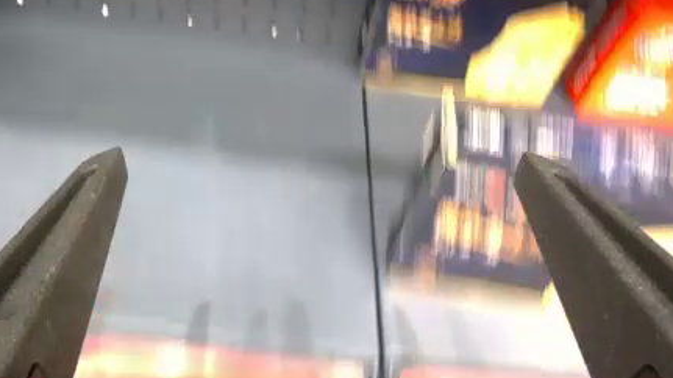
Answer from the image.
* **depth to pixel (523, 372):** 287 millimeters
* **far object pixel (172, 227) vs pixel (17, 75):** pixel (17, 75)
* **camera-nearest of pixel (480, 121) and pixel (364, 203):** pixel (480, 121)
* **farther item, pixel (299, 299) vs pixel (169, 55):** pixel (169, 55)
* **pixel (523, 372) to pixel (169, 55) dist:** 356 millimeters
